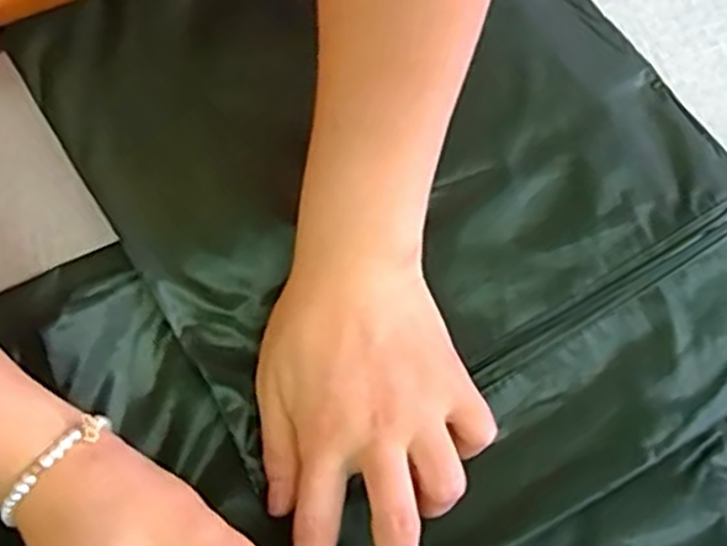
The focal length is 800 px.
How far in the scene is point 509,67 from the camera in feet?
1.253

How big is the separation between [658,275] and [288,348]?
0.169 m

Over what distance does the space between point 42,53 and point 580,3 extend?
269mm

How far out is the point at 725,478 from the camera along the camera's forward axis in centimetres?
33.9

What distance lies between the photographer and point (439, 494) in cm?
31.8

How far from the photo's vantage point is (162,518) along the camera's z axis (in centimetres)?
29.7

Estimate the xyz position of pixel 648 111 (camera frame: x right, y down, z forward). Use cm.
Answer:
(13.8, -7.8, 38.8)

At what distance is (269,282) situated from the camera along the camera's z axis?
370 mm

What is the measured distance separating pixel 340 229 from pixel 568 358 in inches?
4.68

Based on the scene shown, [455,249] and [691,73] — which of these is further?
[691,73]

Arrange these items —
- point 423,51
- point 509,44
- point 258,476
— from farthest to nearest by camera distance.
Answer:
point 509,44 > point 258,476 > point 423,51

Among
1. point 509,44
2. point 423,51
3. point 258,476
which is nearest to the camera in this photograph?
point 423,51

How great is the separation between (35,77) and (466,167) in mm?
204

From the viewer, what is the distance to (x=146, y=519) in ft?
0.968

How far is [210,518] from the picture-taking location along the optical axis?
0.307 m

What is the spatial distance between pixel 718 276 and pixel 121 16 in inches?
12.02

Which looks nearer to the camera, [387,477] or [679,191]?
[387,477]

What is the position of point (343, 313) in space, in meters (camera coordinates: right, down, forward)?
(-0.008, 0.017, 0.329)

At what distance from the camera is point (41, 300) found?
35.8 cm

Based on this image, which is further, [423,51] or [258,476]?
[258,476]

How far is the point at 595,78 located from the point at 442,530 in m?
0.223

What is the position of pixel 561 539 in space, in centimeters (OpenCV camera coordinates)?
(8.3, 11.2, 33.9)

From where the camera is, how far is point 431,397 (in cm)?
33.1
